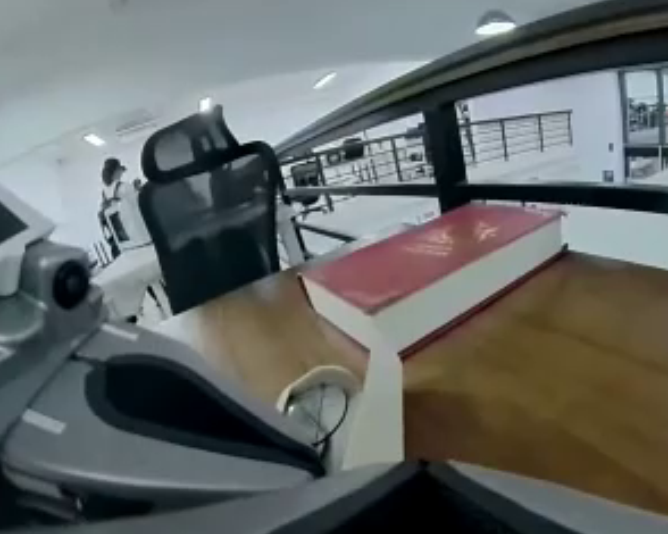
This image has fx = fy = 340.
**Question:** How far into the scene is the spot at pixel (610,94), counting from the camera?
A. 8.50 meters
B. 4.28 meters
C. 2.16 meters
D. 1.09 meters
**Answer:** B

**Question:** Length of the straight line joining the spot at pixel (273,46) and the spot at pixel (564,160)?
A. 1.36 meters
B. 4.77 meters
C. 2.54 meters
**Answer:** B

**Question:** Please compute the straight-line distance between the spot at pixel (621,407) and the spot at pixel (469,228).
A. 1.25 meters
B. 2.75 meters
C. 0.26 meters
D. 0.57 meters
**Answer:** C

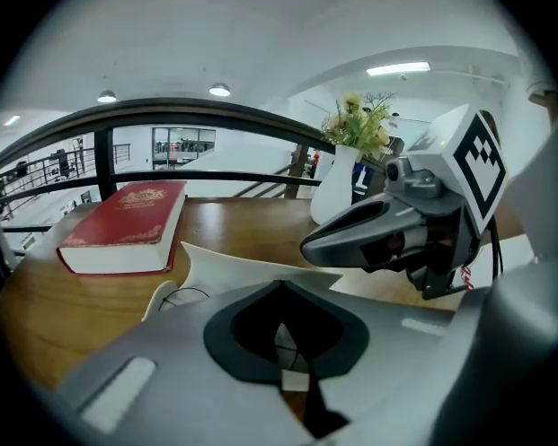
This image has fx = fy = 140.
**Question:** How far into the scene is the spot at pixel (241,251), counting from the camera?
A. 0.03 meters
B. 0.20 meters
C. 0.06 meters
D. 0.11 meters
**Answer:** B

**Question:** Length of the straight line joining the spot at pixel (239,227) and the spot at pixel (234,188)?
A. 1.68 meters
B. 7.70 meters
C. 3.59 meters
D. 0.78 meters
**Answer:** A

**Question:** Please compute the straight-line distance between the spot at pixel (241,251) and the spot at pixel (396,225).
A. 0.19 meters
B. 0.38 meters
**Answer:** A

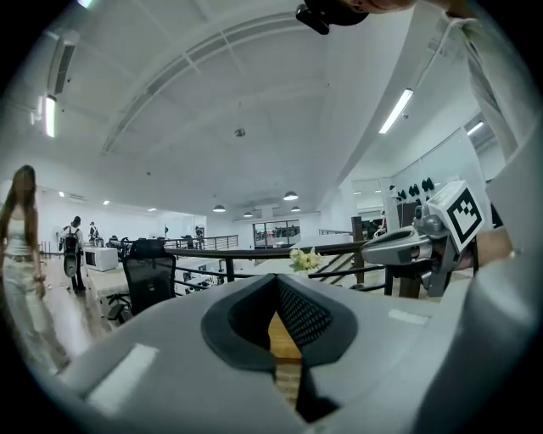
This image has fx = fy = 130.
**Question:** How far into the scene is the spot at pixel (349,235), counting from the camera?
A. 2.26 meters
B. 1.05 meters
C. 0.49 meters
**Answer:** A

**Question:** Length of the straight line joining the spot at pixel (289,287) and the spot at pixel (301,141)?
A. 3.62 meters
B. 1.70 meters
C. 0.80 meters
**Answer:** A

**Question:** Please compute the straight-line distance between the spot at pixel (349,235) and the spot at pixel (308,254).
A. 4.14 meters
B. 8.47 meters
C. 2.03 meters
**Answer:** C

